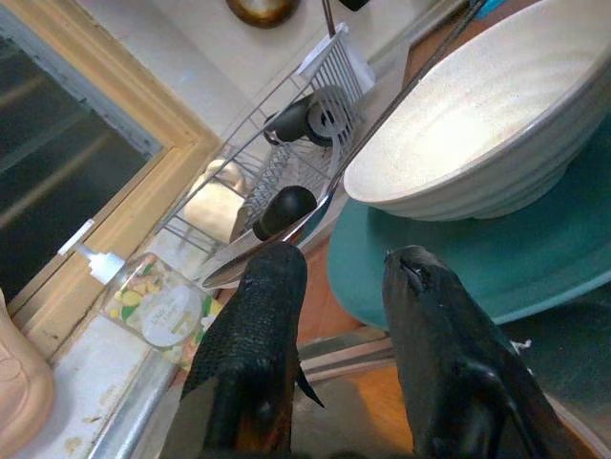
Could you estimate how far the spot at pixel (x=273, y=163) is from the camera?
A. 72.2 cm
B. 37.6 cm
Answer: A
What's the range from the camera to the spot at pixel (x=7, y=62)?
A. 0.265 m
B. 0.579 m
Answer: B
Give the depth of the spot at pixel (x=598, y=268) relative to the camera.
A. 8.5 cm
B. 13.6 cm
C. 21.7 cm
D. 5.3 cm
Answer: B
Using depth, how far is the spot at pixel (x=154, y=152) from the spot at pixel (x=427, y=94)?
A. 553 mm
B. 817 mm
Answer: A
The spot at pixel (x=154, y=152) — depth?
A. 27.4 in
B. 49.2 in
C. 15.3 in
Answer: A
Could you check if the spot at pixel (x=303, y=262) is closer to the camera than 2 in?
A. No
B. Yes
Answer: A
